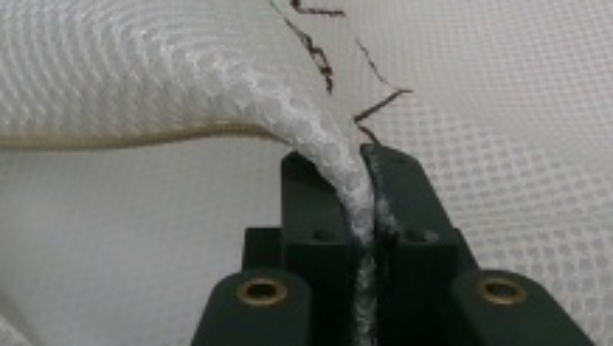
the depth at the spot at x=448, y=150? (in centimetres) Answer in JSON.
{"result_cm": 18.0}
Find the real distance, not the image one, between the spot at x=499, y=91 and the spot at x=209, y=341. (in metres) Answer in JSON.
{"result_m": 0.179}
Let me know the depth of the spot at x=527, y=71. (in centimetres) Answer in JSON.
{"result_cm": 22.3}
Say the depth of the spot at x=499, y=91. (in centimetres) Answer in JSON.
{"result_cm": 21.7}
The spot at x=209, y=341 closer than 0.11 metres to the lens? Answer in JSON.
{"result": true}
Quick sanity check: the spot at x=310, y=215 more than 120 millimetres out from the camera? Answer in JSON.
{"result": false}
